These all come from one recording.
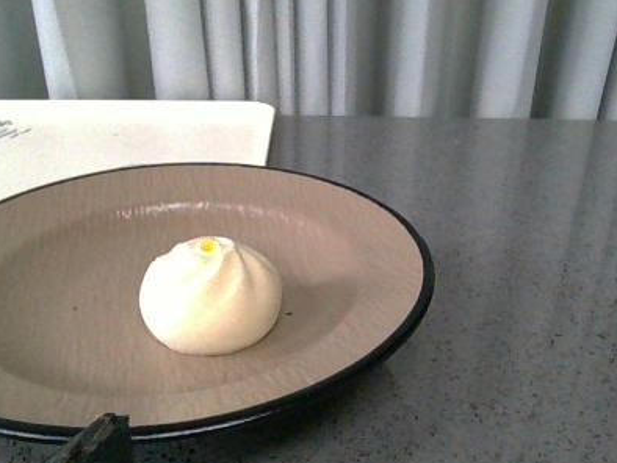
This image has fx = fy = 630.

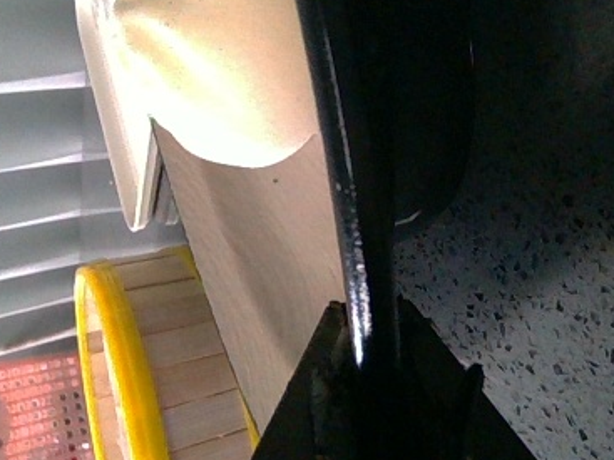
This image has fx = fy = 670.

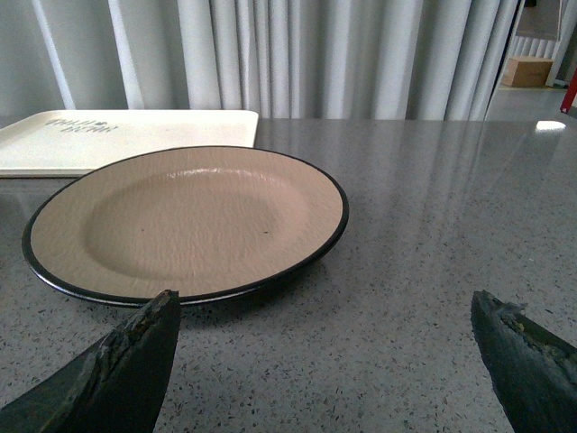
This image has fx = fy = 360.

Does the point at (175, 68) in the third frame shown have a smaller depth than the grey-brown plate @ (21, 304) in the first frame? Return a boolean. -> False
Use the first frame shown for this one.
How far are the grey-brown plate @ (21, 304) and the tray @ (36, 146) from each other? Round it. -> 34 cm
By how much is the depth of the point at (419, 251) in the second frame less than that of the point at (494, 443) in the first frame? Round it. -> 5 cm
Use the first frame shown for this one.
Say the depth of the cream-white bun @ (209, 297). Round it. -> 24 cm
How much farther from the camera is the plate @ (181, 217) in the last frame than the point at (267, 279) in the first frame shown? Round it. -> 4 cm
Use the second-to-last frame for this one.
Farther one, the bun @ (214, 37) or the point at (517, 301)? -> The point at (517, 301)
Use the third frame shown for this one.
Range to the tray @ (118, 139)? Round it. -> 54 cm
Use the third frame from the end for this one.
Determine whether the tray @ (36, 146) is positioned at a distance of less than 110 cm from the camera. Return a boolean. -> True
